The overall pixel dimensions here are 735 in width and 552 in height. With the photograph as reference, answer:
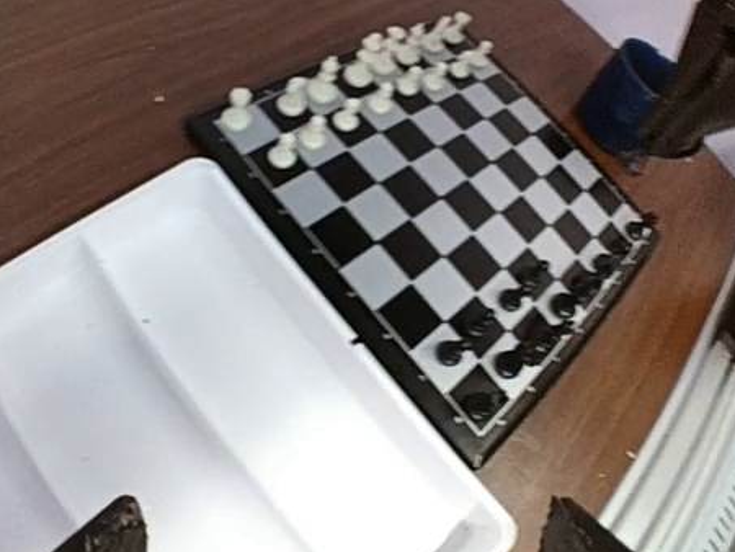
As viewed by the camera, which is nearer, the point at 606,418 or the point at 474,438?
the point at 474,438

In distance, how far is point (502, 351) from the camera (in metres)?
0.328

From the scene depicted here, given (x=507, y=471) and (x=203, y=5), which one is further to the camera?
(x=203, y=5)

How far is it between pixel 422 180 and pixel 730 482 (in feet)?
1.156

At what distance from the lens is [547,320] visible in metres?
0.355

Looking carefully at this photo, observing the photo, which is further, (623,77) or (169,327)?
(623,77)

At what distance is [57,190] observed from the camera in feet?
0.986

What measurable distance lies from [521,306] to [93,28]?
377 millimetres

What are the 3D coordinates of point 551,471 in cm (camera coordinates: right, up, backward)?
(11.8, -12.5, -32.6)

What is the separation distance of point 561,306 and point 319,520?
0.206 m

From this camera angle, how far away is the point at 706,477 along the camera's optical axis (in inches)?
14.17

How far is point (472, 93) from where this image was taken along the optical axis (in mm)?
429

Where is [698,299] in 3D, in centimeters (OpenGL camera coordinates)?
(30.3, -2.5, -44.4)

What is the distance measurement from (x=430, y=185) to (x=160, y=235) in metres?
0.180

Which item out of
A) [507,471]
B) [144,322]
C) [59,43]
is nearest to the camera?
[144,322]

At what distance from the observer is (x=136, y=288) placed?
0.290 meters

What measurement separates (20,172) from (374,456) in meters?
0.277

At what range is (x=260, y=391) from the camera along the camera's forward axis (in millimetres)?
290

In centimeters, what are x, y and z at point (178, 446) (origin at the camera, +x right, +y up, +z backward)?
(-9.6, -8.9, -26.3)

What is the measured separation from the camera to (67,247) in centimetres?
25.7

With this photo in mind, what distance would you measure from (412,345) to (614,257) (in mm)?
194

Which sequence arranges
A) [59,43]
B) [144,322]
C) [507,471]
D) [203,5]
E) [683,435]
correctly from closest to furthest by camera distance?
[144,322] → [507,471] → [59,43] → [683,435] → [203,5]

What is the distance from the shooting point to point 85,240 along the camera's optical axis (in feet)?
0.862
